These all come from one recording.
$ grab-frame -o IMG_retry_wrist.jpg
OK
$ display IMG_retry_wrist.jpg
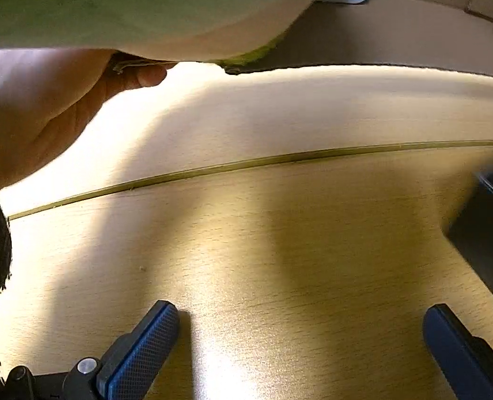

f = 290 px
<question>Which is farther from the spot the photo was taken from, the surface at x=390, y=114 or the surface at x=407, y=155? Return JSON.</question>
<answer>{"result": "surface at x=390, y=114"}</answer>
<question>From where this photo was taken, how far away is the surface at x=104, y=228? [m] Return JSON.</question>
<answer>{"result_m": 0.168}</answer>
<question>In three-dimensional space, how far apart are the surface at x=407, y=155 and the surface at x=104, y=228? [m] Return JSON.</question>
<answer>{"result_m": 0.198}</answer>
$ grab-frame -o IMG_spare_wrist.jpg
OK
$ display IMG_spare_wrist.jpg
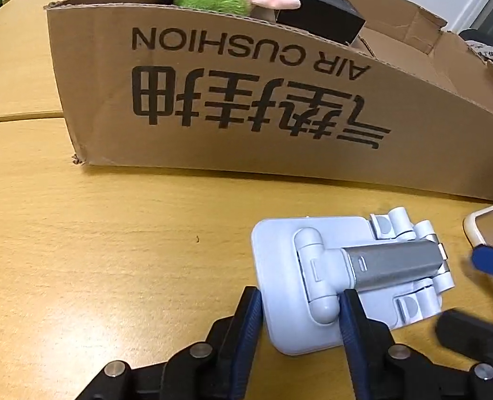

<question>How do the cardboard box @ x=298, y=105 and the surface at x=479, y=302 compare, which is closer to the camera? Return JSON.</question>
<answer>{"result": "cardboard box @ x=298, y=105"}</answer>
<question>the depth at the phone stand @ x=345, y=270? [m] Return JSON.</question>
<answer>{"result_m": 0.117}</answer>
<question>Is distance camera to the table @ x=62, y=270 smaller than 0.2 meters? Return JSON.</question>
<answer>{"result": true}</answer>
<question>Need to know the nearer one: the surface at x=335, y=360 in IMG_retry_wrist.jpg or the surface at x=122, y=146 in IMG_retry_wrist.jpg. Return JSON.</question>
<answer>{"result": "surface at x=335, y=360 in IMG_retry_wrist.jpg"}</answer>
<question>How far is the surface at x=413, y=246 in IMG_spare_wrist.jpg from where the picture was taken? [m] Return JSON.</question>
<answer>{"result_m": 0.132}</answer>
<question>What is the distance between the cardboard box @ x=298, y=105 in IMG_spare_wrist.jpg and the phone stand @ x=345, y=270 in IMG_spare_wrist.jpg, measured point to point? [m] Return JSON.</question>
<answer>{"result_m": 0.076}</answer>
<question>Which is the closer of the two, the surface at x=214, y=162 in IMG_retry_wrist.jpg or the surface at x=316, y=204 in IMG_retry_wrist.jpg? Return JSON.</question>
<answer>{"result": "surface at x=316, y=204 in IMG_retry_wrist.jpg"}</answer>
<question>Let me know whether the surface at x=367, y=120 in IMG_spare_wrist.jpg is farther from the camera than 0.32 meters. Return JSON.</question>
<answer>{"result": false}</answer>
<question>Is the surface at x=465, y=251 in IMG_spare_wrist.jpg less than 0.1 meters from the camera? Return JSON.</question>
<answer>{"result": false}</answer>
